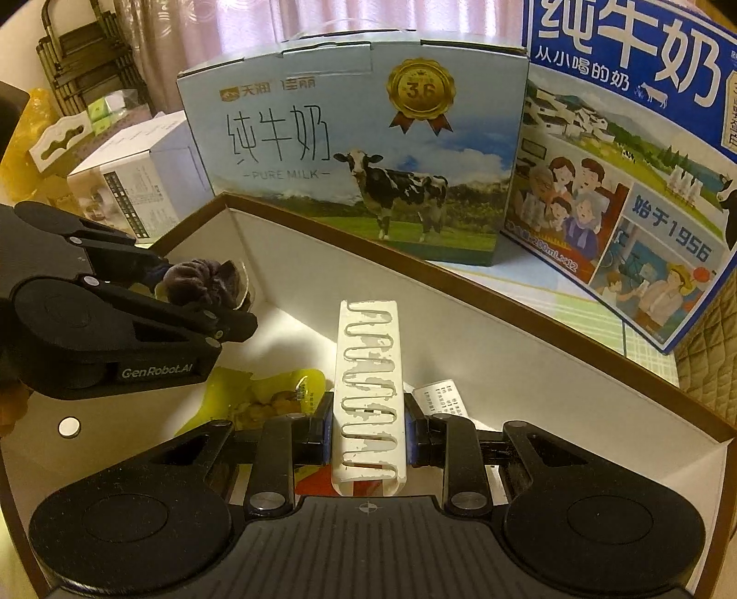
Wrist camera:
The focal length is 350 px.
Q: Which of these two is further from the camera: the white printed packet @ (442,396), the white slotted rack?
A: the white printed packet
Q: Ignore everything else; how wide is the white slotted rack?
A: 2.5 cm
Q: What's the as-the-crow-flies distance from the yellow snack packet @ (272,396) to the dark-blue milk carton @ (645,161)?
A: 32.2 cm
